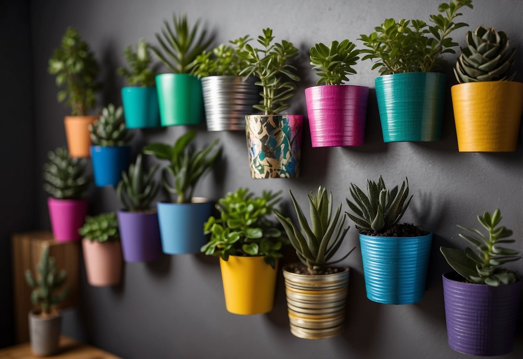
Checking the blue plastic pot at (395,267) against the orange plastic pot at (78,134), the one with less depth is the blue plastic pot.
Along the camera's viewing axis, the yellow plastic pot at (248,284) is one hundred forty centimetres out.
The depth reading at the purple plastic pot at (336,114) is one hundred twenty-seven centimetres.
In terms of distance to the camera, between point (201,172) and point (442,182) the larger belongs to point (201,172).
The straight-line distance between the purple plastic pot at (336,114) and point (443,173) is twenty-one centimetres.
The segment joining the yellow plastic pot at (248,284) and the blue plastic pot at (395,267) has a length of thirty-two centimetres.
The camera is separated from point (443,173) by one hundred twenty-six centimetres.
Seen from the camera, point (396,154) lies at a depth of one hundred thirty-one centimetres.
